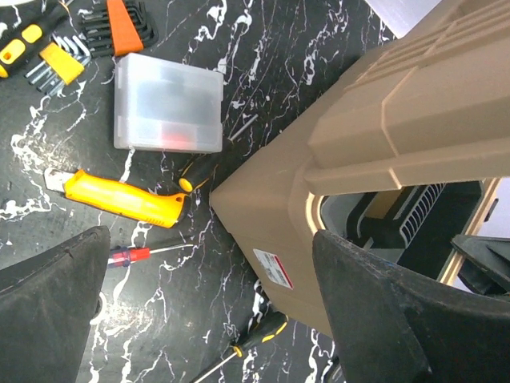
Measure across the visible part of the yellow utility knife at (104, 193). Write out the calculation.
True size ≈ 13.6 cm
Opposite edges: (45, 180), (184, 212)
Apparent size = √((184 − 45)² + (212 − 180)²) = 143 px
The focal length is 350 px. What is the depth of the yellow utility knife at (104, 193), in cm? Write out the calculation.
Distance = focal length × true size ÷ apparent size = 350 × 13.6 ÷ 143 = 33.3 cm
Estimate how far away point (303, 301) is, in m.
0.379
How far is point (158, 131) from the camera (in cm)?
32.9
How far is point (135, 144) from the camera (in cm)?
32.1
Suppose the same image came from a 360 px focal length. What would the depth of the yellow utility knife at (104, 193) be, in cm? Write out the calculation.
Distance = focal length × true size ÷ apparent size = 360 × 13.6 ÷ 143 = 34.2 cm
